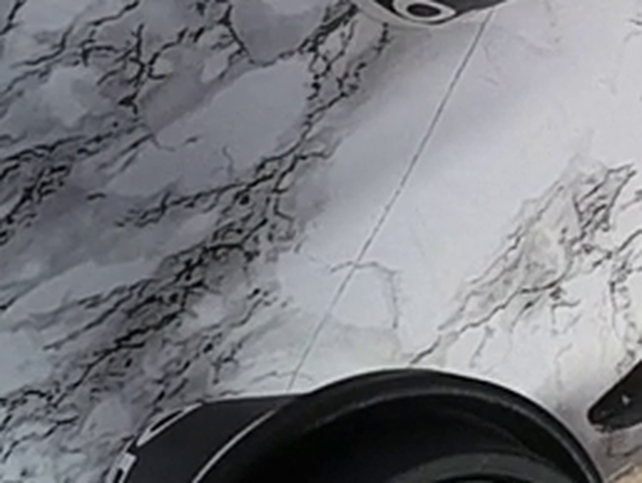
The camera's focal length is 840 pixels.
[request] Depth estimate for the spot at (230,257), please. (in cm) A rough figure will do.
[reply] I'd say 24 cm.
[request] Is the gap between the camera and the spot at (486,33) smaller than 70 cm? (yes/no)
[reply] yes
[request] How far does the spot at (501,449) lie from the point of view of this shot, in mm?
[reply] Approximately 123 mm.
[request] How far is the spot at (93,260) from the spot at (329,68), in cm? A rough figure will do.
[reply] Straight line: 10 cm.
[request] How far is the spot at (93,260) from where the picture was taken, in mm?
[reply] 226 mm from the camera.
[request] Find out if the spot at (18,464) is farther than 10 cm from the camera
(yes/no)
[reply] yes
